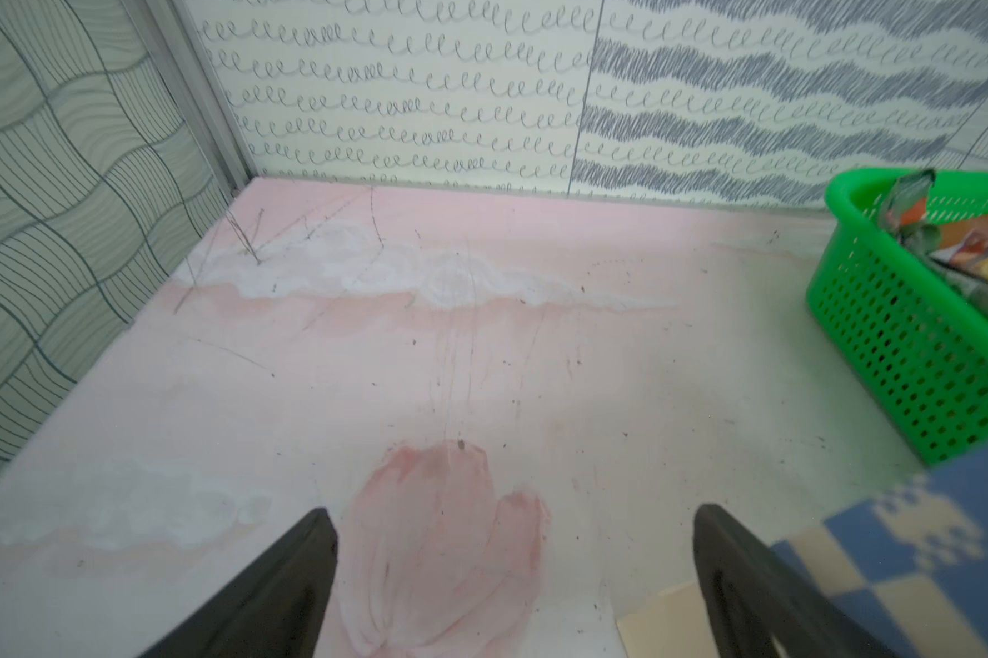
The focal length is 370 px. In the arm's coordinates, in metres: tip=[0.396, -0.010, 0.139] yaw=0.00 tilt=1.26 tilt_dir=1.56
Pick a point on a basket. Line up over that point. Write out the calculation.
Basket: at (957, 383)
Going straight down, the gripper lands at: (505, 619)
Error right in the picture ≈ 0.257 m
Error up in the picture ≈ 0.095 m
Picture right, in the arm's axes = (cos(yaw), sin(yaw)) = (cos(0.00), sin(0.00)) = (1.000, 0.000)
Picture up, in the arm's axes = (-sin(yaw), cos(yaw)) = (0.000, 1.000)
Move = error right · picture right + error up · picture up = 0.257 · (1.000, 0.000) + 0.095 · (0.000, 1.000) = (0.257, 0.095) m
New position = tip + move = (0.396, -0.010) + (0.257, 0.095) = (0.653, 0.085) m
Length of the move = √(0.257² + 0.095²) = 0.274 m
Already lined up (within 0.02 m)? 0.274 ≥ 0.02, so no
